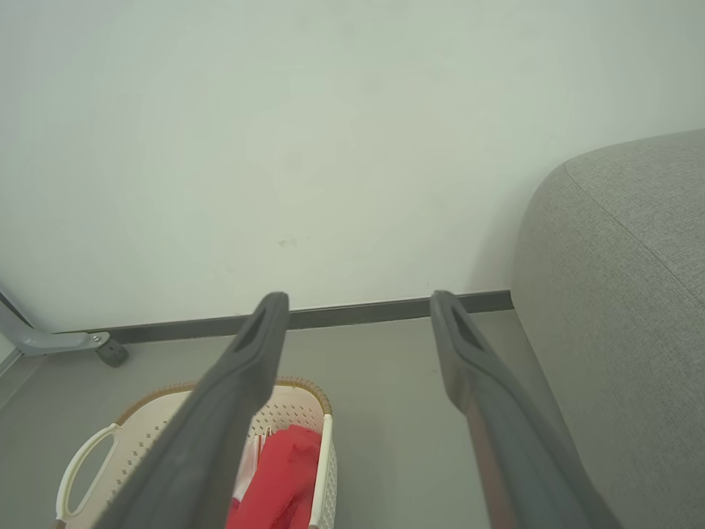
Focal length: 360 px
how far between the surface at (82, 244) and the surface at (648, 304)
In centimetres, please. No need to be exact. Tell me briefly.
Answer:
Between the surface at (82, 244) and the surface at (648, 304), the distance is 84cm.
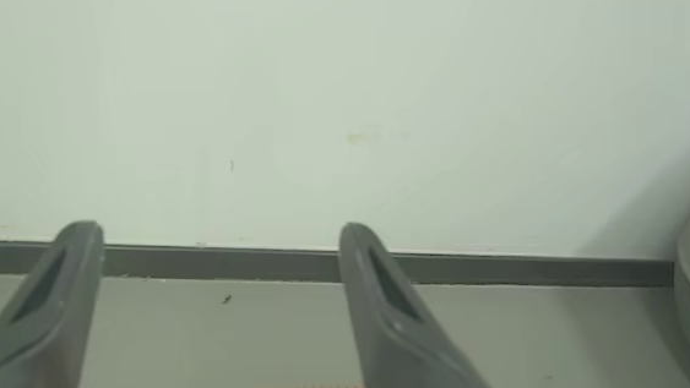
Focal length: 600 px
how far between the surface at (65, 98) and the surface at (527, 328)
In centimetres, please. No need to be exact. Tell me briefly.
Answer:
Between the surface at (65, 98) and the surface at (527, 328), the distance is 57cm.
